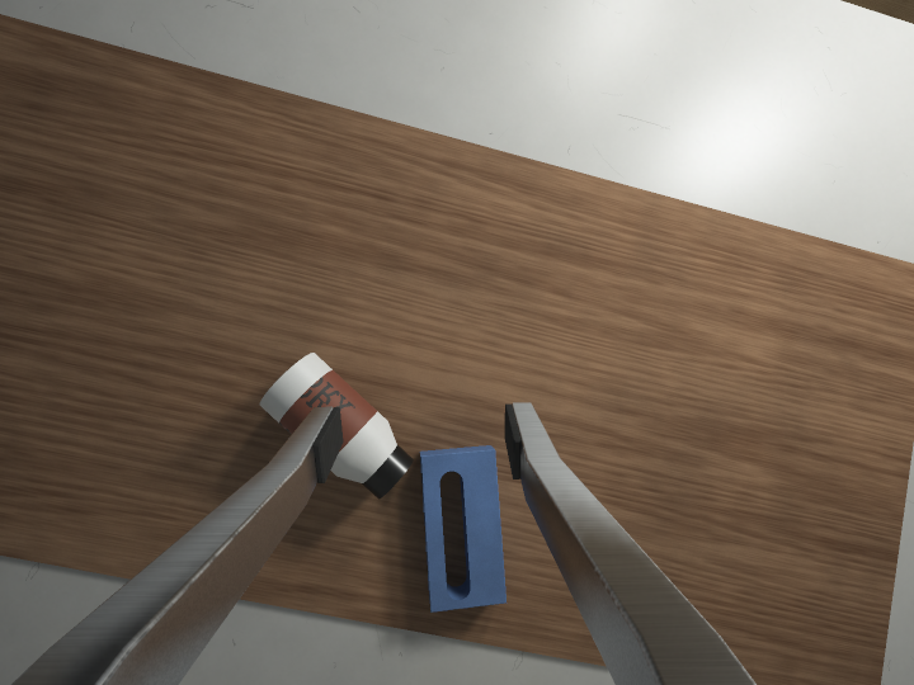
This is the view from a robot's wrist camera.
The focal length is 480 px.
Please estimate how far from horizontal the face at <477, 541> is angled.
0°.
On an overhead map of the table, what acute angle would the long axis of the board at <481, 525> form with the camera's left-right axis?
86°.
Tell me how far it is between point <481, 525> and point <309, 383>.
13.3 cm.
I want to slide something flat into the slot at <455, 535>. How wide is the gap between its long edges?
1.4 cm.
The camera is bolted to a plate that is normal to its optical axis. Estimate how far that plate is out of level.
7°.
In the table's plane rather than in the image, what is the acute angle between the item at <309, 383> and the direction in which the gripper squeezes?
44°.
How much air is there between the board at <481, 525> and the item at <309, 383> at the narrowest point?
0.4 cm.
